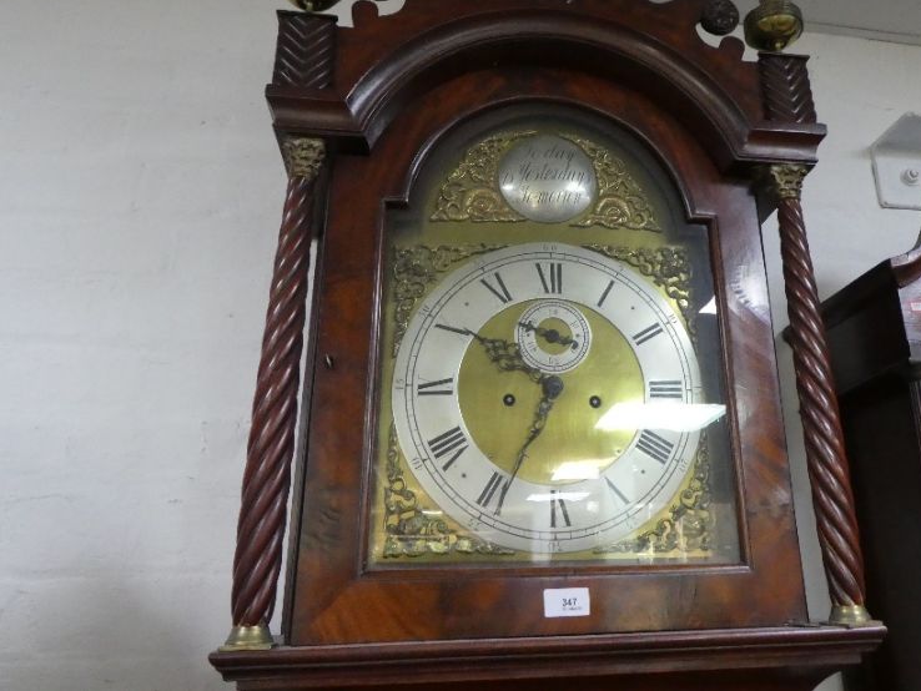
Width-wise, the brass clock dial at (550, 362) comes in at 0.3 m.
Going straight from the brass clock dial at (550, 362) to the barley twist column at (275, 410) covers 0.3 m.
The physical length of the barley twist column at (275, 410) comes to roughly 0.4 m.
